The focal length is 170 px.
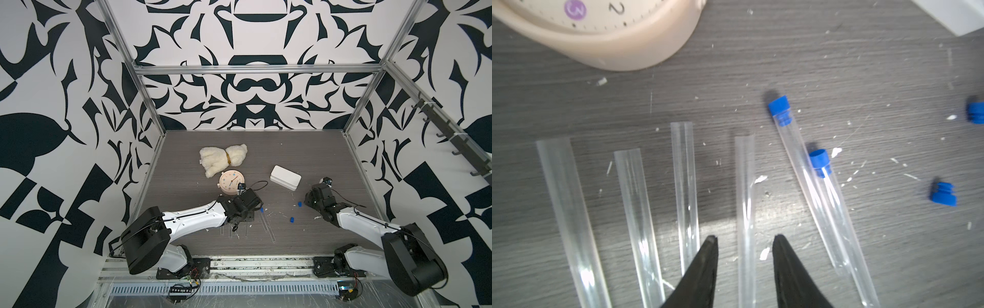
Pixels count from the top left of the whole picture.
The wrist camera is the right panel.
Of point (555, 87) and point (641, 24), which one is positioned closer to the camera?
point (641, 24)

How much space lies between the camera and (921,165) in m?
0.177

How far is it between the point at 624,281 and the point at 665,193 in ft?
0.227

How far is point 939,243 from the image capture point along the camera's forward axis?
186mm

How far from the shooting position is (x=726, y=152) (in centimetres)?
14.0

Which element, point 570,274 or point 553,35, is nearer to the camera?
point 553,35

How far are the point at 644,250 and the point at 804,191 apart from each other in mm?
138

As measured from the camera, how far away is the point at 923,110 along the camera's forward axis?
0.570 ft

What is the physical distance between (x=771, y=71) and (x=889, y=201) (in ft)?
0.548

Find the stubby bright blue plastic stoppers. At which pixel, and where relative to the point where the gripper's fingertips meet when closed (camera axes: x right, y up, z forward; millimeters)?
(779, 105), offset (31, 83, 40)

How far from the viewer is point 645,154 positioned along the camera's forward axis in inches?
5.10

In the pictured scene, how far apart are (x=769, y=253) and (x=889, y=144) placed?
15.1cm

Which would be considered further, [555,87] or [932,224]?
[932,224]

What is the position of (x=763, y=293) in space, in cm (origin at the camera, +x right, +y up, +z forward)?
(2.0, -11.9, 15.2)

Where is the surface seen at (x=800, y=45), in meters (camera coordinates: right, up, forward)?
(0.052, 0.084, 0.147)

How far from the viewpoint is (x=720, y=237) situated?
5.62 inches

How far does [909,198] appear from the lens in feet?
0.577

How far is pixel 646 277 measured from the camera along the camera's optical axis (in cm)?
13.4
